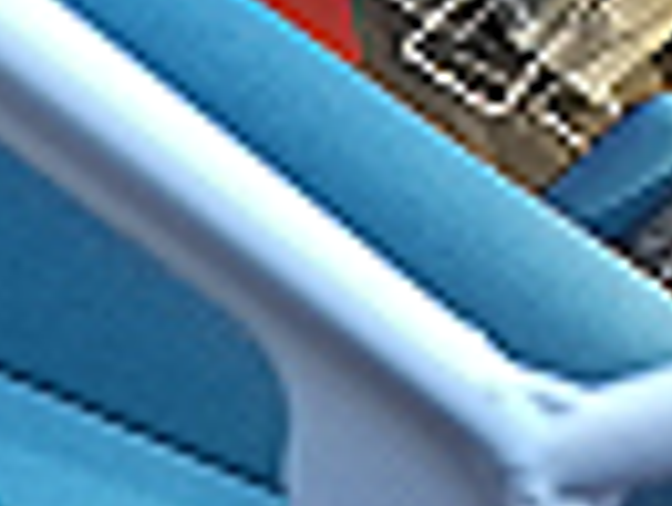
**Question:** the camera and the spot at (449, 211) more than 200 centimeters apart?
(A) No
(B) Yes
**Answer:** (A)

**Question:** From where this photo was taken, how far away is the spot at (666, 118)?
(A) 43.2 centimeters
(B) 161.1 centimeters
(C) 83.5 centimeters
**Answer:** (B)

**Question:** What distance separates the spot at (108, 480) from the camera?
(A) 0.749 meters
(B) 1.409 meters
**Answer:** (A)

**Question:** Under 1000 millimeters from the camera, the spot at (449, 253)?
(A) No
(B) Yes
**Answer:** (B)

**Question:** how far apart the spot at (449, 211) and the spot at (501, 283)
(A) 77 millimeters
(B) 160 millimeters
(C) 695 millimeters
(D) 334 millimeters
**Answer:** (A)

